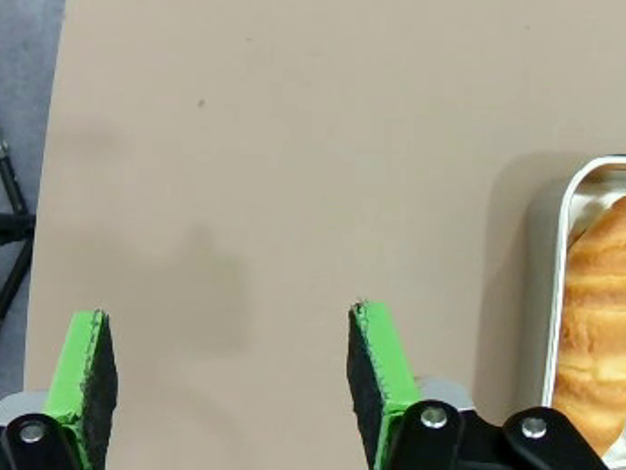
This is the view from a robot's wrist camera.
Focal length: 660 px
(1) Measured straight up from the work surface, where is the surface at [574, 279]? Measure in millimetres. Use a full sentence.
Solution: Measured up from the work surface, the surface at [574, 279] is at 36 mm.
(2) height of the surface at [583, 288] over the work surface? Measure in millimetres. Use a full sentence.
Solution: The surface at [583, 288] is 39 mm above the work surface.
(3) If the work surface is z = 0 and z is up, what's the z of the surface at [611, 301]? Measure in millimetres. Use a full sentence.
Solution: The surface at [611, 301] is 43 mm above the work surface.
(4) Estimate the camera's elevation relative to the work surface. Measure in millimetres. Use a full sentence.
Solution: The lens's height over the work surface is 325 mm.
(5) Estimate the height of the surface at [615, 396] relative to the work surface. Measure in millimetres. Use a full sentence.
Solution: The surface at [615, 396] is 51 mm above the work surface.
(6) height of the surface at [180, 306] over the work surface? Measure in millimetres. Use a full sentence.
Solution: Measured up from the work surface, the surface at [180, 306] is at 0 mm.
